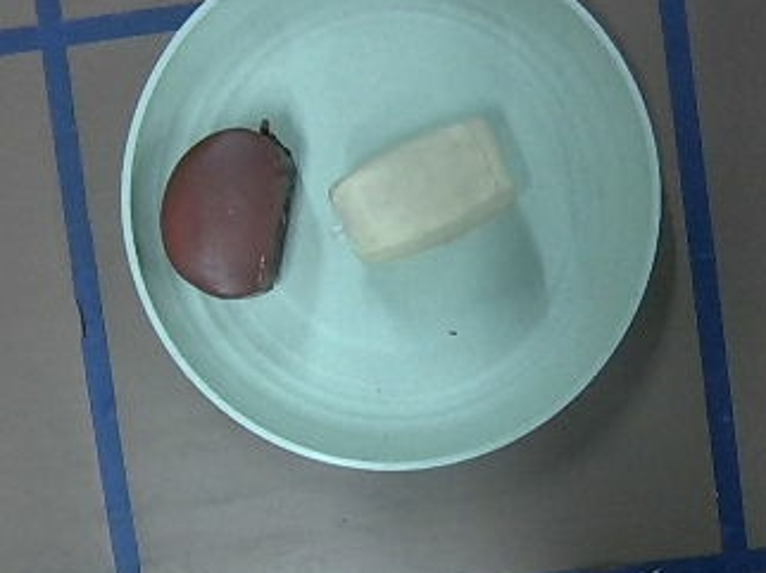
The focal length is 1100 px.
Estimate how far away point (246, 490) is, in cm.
44.2
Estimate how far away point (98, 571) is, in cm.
44.6
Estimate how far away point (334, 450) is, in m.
0.419
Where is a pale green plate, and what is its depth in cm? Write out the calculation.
Pixel: (367, 36)
Edges: (124, 198), (660, 198)
Apparent span = 660 − 124 = 536 px
Physical span ≈ 20.0 cm
Depth = focal length × physical span ÷ apparent span = 1100 × 20.0 ÷ 536 = 41.0 cm
